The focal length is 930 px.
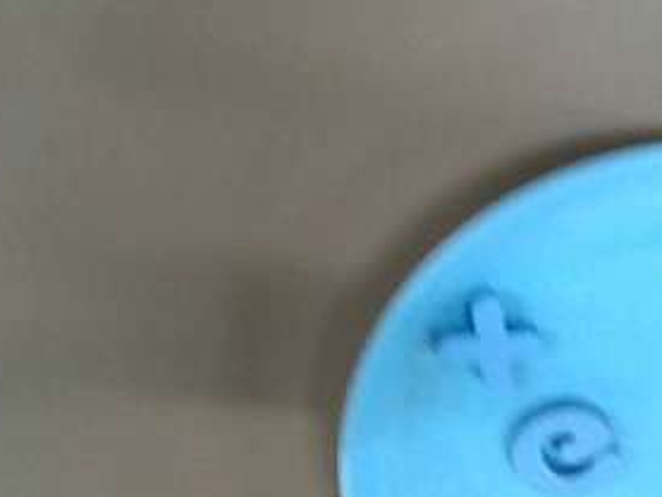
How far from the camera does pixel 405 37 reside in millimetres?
244

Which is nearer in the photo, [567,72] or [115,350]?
[567,72]

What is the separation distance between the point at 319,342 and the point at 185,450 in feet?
0.193

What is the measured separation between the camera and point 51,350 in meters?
0.291

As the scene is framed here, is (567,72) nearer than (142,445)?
Yes

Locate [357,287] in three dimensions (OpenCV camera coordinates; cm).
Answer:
(0.8, 1.2, 26.9)

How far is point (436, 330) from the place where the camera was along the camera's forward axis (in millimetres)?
258

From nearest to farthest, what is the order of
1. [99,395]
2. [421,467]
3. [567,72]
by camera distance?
[567,72] < [421,467] < [99,395]

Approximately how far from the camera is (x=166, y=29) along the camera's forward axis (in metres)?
0.253

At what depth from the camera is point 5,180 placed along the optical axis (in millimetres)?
275

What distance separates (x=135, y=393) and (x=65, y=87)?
92 mm

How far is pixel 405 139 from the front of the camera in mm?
252

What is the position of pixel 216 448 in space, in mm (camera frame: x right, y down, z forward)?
(-35, 63, 294)

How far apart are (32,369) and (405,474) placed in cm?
11.8

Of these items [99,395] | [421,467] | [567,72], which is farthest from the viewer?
[99,395]

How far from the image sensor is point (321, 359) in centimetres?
27.8

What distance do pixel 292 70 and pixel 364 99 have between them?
2.0cm

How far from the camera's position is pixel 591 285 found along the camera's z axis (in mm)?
252

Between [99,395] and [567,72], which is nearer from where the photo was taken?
[567,72]

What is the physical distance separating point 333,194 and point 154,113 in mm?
52

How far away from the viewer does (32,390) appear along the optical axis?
0.976 feet

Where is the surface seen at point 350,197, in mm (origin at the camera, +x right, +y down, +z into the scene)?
(6, -14, 260)

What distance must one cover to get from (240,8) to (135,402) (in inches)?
4.87
